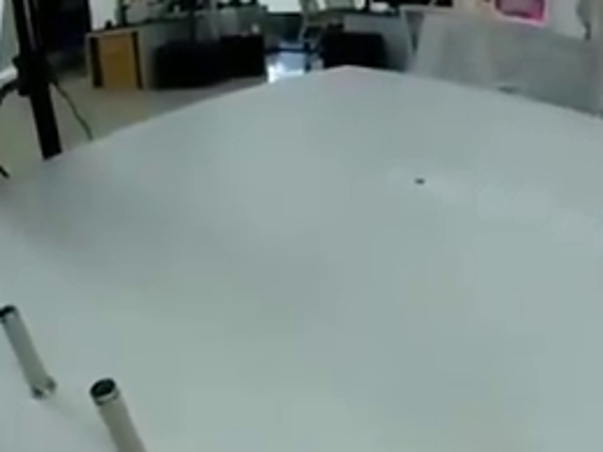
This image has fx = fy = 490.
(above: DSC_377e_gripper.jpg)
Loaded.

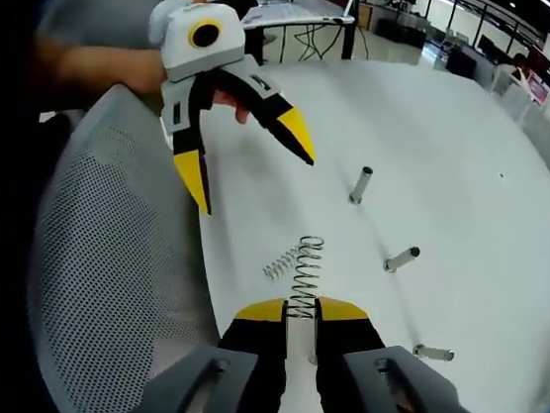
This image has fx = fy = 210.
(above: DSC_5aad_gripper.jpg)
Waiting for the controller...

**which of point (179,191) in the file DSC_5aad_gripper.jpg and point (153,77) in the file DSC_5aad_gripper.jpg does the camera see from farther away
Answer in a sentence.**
Of point (179,191) in the file DSC_5aad_gripper.jpg and point (153,77) in the file DSC_5aad_gripper.jpg, the more remote from the camera is point (179,191) in the file DSC_5aad_gripper.jpg.

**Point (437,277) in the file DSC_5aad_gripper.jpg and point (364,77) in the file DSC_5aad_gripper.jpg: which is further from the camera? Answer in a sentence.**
Of point (437,277) in the file DSC_5aad_gripper.jpg and point (364,77) in the file DSC_5aad_gripper.jpg, the one farther from the camera is point (364,77) in the file DSC_5aad_gripper.jpg.

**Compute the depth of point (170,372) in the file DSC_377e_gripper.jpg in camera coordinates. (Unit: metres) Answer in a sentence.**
In camera coordinates, point (170,372) in the file DSC_377e_gripper.jpg has a depth of 0.259 m.

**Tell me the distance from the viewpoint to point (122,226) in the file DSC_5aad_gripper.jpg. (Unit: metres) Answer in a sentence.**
The z-distance from the camera to point (122,226) in the file DSC_5aad_gripper.jpg is 0.175 m.

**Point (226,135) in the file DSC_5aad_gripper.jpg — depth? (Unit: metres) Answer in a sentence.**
From the lens, point (226,135) in the file DSC_5aad_gripper.jpg is about 0.324 m away.

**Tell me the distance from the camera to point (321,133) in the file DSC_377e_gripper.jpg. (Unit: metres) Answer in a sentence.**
The depth of point (321,133) in the file DSC_377e_gripper.jpg is 0.662 m.

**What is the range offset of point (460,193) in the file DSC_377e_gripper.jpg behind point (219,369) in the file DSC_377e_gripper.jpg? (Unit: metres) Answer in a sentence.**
Relative to the camera, point (460,193) in the file DSC_377e_gripper.jpg is deeper than point (219,369) in the file DSC_377e_gripper.jpg by 0.216 m.

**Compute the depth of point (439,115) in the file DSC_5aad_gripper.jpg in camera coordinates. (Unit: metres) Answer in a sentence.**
The depth at point (439,115) in the file DSC_5aad_gripper.jpg is 0.347 m.

